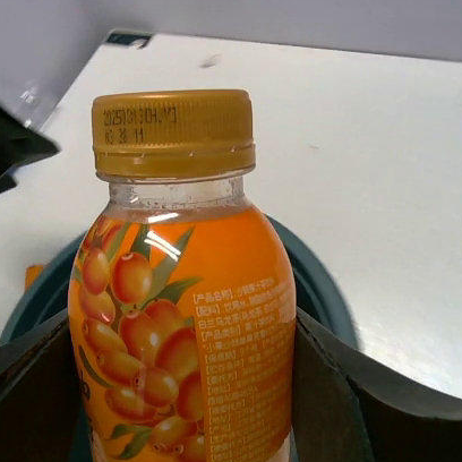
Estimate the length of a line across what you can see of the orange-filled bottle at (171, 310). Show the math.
Real size: about 5.8 cm
Endpoints: (69, 310), (294, 310)
Size in the image = 294 - 69 = 225 px
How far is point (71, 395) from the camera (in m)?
0.12
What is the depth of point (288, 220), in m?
0.54
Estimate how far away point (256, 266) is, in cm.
10.6
